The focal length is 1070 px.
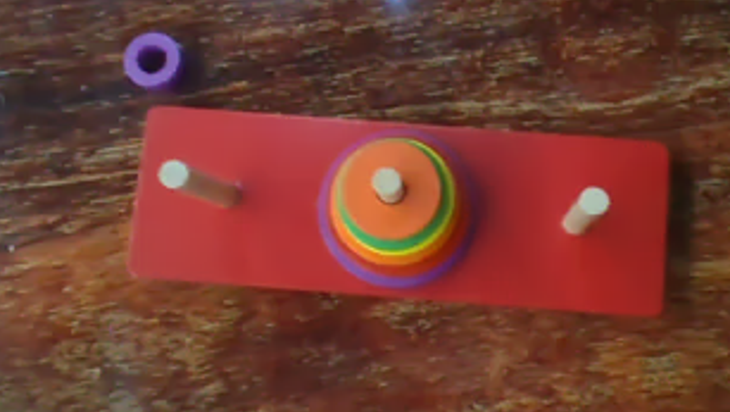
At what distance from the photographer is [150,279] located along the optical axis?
1.193 feet

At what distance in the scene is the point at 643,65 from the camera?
0.356 meters

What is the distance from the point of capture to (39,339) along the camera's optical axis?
0.365 meters

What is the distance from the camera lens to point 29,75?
14.82 inches

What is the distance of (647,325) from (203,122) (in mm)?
160

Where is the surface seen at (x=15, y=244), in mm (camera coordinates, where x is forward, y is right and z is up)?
(369, -116, -12)

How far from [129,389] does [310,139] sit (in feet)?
0.327

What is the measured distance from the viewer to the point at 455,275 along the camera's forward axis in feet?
1.137

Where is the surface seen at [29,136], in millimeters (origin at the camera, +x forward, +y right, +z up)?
(374, -113, 24)

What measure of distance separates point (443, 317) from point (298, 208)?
0.195 ft

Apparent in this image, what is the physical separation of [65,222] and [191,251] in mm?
45

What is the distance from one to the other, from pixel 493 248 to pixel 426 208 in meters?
0.045

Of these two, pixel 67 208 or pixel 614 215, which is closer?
pixel 614 215

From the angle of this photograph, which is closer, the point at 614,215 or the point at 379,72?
the point at 614,215

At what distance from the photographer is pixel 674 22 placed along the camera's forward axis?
1.172 ft

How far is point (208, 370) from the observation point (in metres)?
0.358

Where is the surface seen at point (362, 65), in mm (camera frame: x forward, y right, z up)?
(367, -1, 48)

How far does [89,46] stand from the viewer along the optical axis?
37.6cm

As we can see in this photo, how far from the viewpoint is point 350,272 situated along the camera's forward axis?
0.352 metres

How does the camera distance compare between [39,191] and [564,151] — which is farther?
[39,191]
